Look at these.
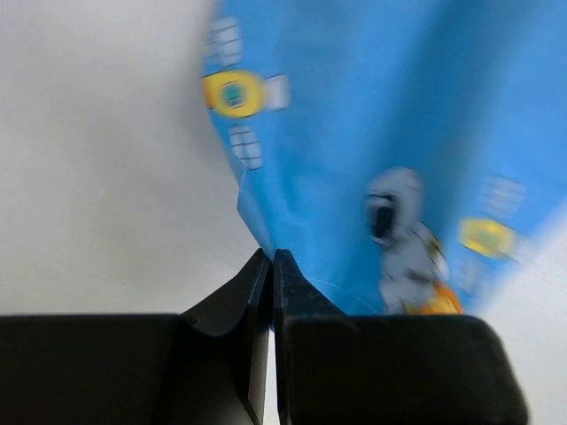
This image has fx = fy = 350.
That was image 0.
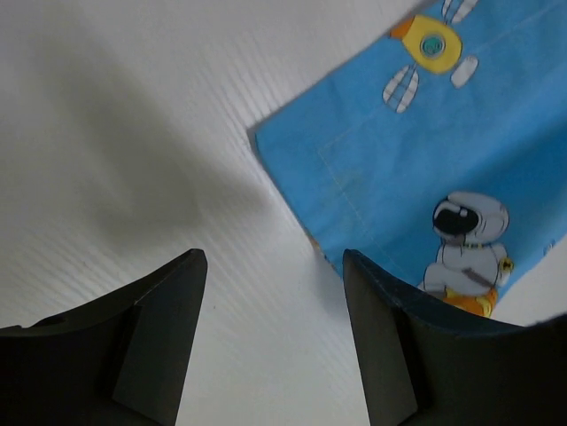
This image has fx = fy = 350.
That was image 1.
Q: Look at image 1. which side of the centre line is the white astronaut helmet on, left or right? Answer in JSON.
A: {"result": "right"}
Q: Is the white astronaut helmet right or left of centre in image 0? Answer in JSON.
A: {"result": "right"}
